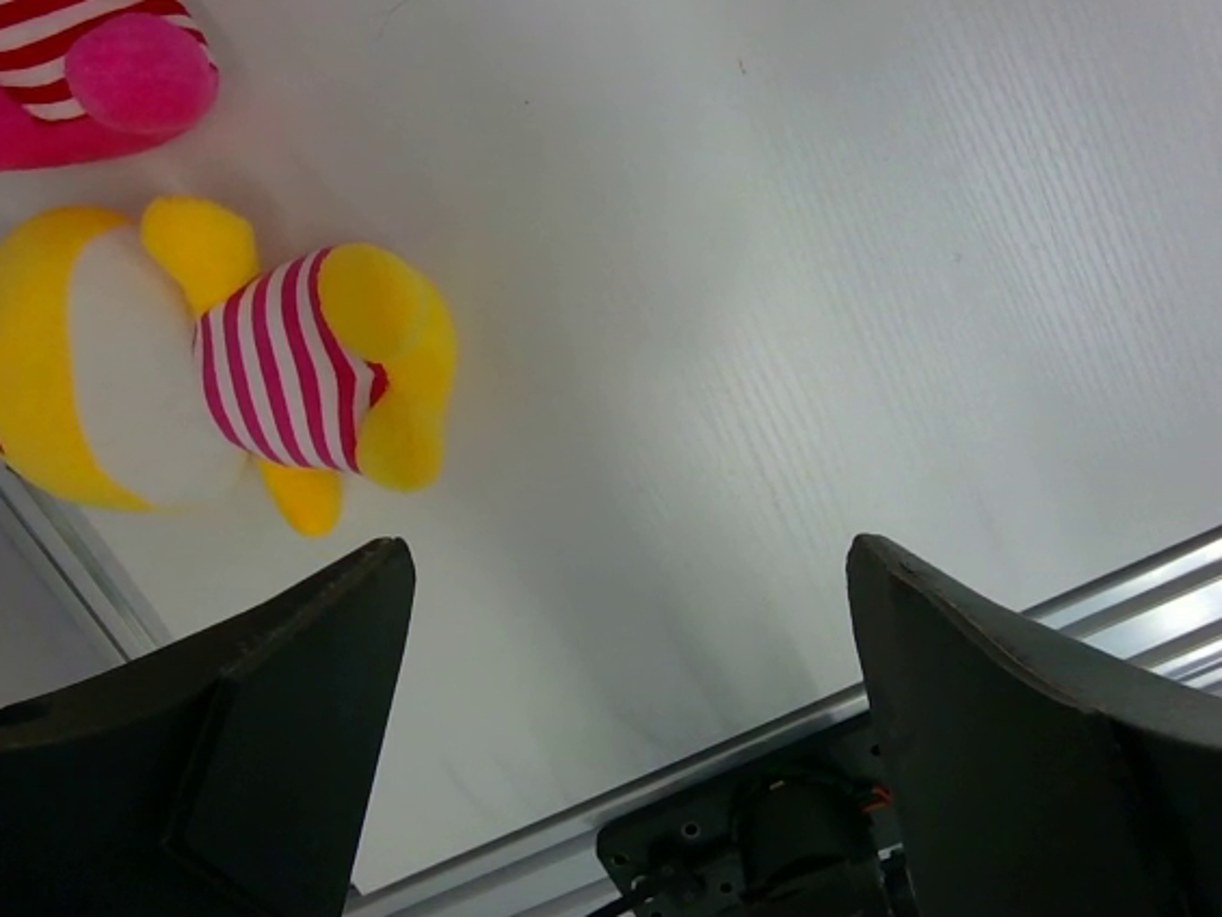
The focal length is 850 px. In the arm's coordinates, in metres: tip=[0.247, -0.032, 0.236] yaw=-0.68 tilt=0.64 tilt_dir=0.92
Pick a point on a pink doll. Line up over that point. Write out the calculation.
Pink doll: at (70, 50)
Spot straight below the gripper: (643, 375)
Offset right in the picture ≈ -0.177 m
Offset up in the picture ≈ 0.115 m
Picture right, in the arm's axes = (cos(yaw), sin(yaw)) = (cos(-0.68), sin(-0.68)) = (0.778, -0.629)
Picture up, in the arm's axes = (-sin(yaw), cos(yaw)) = (0.629, 0.778)
Move = offset right × picture right + offset up × picture up = -0.177 × (0.778, -0.629) + 0.115 × (0.629, 0.778) = (-0.065, 0.201) m
Goal = tip + move = (0.247, -0.032) + (-0.065, 0.201) = (0.182, 0.169) m
Length of the move = √((-0.065)² + 0.201²) = 0.211 m
Lined up before the move (within 0.02 m)? 0.211 ≥ 0.02, so no
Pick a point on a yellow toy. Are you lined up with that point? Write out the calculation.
Yellow toy: at (141, 364)
Spot straight below the gripper: (643, 375)
Offset right in the picture ≈ -0.175 m
Offset up in the picture ≈ 0.016 m
Picture right, in the arm's axes = (cos(yaw), sin(yaw)) = (cos(-0.68), sin(-0.68)) = (0.778, -0.629)
Picture up, in the arm's axes = (-sin(yaw), cos(yaw)) = (0.629, 0.778)
Move = offset right × picture right + offset up × picture up = -0.175 × (0.778, -0.629) + 0.016 × (0.629, 0.778) = (-0.126, 0.123) m
Goal = tip + move = (0.247, -0.032) + (-0.126, 0.123) = (0.121, 0.091) m
Length of the move = √((-0.126)² + 0.123²) = 0.176 m
Lined up (within 0.02 m)? 0.176 ≥ 0.02, so no
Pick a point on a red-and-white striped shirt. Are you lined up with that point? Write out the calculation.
Red-and-white striped shirt: at (290, 396)
Spot straight below the gripper: (643, 375)
Offset right in the picture ≈ -0.126 m
Offset up in the picture ≈ 0.003 m
Picture right, in the arm's axes = (cos(yaw), sin(yaw)) = (cos(-0.68), sin(-0.68)) = (0.778, -0.629)
Picture up, in the arm's axes = (-sin(yaw), cos(yaw)) = (0.629, 0.778)
Move = offset right × picture right + offset up × picture up = -0.126 × (0.778, -0.629) + 0.003 × (0.629, 0.778) = (-0.096, 0.082) m
Goal = tip + move = (0.247, -0.032) + (-0.096, 0.082) = (0.151, 0.050) m
Length of the move = √((-0.096)² + 0.082²) = 0.126 m
Lined up (within 0.02 m)? 0.126 ≥ 0.02, so no
